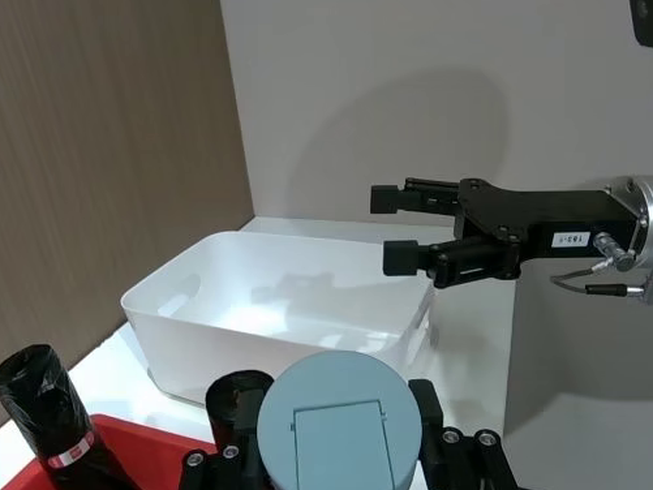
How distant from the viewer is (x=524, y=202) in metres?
0.312

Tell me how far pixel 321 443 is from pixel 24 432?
0.956ft

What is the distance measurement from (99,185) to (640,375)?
930 mm

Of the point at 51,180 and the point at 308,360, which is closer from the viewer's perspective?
the point at 308,360

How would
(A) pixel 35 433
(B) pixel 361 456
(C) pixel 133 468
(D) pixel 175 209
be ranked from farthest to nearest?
(D) pixel 175 209
(C) pixel 133 468
(A) pixel 35 433
(B) pixel 361 456

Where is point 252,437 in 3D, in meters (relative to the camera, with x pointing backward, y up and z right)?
(-0.164, -0.061, -0.024)

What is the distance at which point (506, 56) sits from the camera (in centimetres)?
73.1

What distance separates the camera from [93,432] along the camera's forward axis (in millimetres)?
384

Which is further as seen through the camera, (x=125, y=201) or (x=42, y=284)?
(x=125, y=201)

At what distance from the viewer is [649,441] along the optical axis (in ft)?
3.147

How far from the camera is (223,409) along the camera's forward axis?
28.9 centimetres

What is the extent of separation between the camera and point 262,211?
98.6 centimetres

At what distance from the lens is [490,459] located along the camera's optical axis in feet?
0.500

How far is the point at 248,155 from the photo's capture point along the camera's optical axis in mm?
944

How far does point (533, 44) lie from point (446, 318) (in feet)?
1.320

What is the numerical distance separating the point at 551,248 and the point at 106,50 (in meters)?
0.575

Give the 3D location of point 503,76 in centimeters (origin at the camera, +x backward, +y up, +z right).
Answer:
(-74.5, 24.5, 25.7)

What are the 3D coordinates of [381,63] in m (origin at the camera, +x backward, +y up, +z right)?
(-0.791, 0.281, 0.084)

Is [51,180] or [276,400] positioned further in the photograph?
[51,180]

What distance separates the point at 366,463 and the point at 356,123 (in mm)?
744

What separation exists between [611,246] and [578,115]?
523 millimetres

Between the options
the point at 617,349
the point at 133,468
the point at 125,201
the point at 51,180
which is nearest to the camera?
the point at 133,468

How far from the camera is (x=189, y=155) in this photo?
802mm
